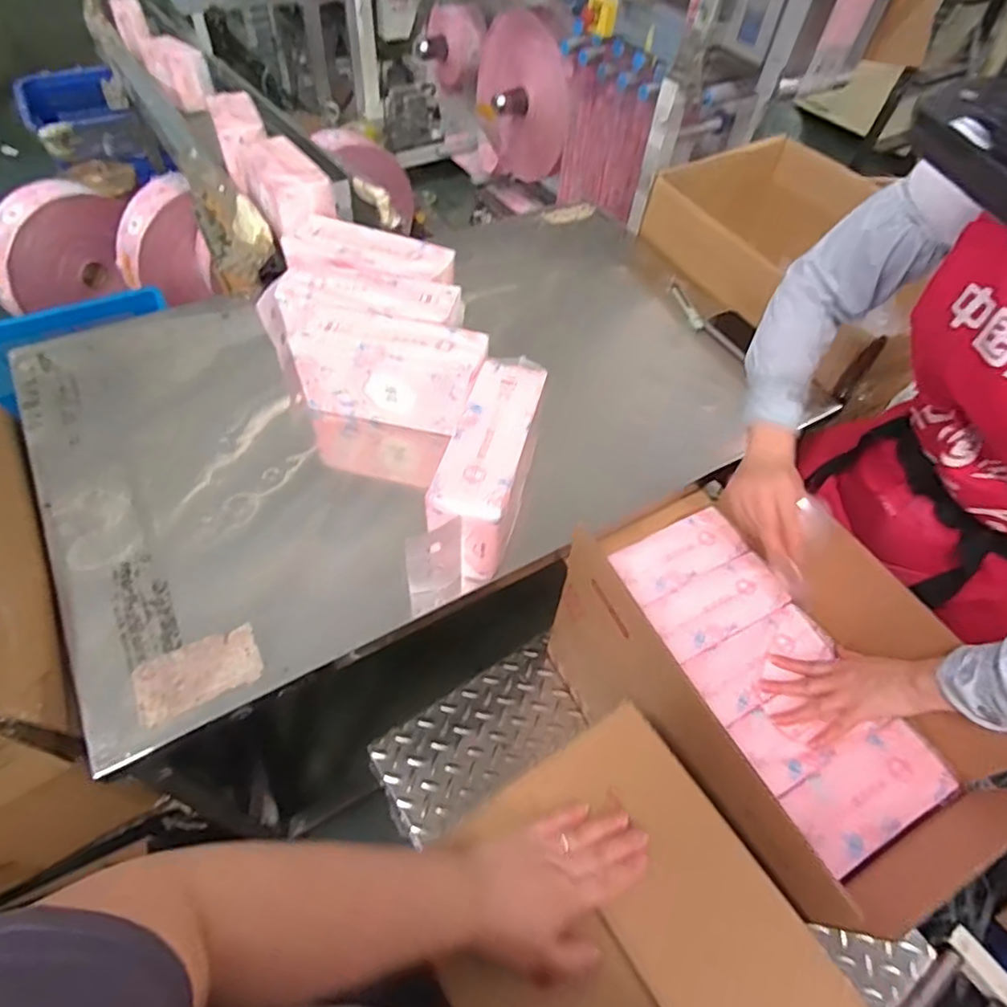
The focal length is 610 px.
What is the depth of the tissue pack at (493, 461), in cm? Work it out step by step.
Opposite edges: (531, 362), (463, 592)
Physical size ≈ 30.8 cm
Size in the image = √((531 − 463)² + (592 − 362)²) = 240 px
Depth = focal length × physical size / size in the image = 610 × 30.8 / 240 = 78.3 cm
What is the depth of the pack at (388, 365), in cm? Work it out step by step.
Opposite edges: (288, 344), (475, 378)
Physical size ≈ 27.4 cm
Size in the image = √((475 − 288)² + (378 − 344)²) = 190 px
Depth = focal length × physical size / size in the image = 610 × 27.4 / 190 = 88.0 cm
